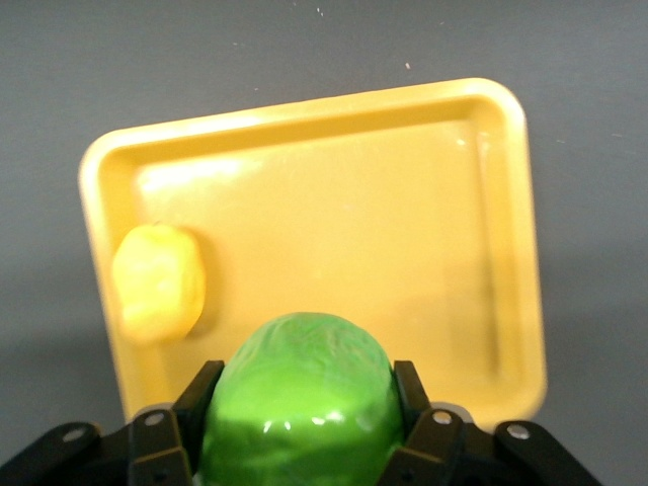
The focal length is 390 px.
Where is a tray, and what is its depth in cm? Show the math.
Location: (377, 208)
Endpoints: (102, 300), (534, 246)
Span in pixels = sqrt((534 - 102)**2 + (300 - 246)**2) = 435 px
Physical span ~ 32.7 cm
Depth = focal length * physical span / span in pixels = 390 * 32.7 / 435 = 29.3 cm
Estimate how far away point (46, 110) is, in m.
0.32
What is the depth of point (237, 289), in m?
0.32
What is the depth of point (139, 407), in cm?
30.7
